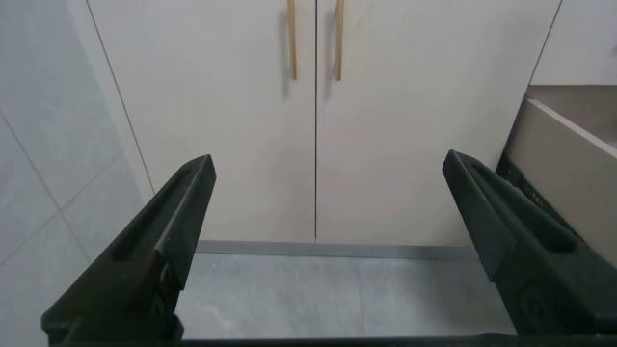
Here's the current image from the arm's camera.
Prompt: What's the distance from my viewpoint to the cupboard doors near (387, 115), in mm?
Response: 637 millimetres

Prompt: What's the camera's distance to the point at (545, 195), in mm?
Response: 568 millimetres

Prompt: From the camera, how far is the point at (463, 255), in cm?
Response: 93.4 centimetres

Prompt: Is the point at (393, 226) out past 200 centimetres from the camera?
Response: No

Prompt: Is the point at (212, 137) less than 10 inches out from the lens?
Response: No

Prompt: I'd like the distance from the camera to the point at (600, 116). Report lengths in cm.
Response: 62.7 centimetres

